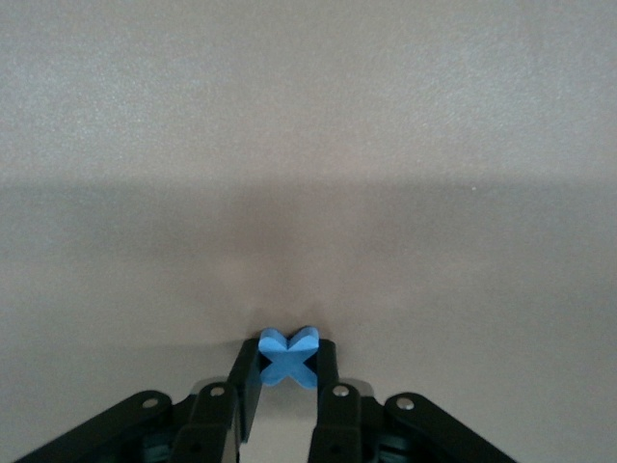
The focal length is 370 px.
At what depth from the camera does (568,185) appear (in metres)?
0.15

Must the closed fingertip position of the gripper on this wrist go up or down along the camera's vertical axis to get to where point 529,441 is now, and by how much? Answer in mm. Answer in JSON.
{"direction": "down", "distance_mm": 32}

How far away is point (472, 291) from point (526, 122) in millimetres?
69

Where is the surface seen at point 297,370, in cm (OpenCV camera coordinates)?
(-0.6, 5.4, 15.0)

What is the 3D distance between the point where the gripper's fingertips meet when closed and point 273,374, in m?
0.02

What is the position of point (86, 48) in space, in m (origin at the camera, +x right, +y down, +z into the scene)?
(-0.080, -0.067, 0.132)

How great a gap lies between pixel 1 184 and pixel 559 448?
262mm

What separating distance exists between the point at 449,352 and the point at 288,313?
0.234 feet

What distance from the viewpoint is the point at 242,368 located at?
135 mm

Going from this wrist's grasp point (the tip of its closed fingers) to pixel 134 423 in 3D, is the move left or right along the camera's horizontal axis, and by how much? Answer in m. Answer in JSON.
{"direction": "left", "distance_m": 0.038}

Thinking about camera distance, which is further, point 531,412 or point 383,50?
point 531,412

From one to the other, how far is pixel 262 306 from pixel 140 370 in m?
0.06

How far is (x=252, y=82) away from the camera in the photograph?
0.14 meters

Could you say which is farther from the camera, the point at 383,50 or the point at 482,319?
the point at 482,319

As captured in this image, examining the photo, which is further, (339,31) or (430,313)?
(430,313)

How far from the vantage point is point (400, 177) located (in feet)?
0.47

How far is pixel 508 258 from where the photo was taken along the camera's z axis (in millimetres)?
152

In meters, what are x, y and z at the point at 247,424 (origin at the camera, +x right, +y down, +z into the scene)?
(-0.022, 0.065, 0.128)

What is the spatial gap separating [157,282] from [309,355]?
6.8 centimetres

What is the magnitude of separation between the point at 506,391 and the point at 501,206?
8.3 centimetres

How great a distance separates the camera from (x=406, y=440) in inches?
4.02

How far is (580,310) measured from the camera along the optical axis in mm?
157

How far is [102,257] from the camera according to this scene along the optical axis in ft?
0.48

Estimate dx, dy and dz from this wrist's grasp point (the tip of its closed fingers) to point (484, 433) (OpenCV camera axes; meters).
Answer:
(0.089, 0.028, 0.004)

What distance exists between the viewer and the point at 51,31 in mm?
131
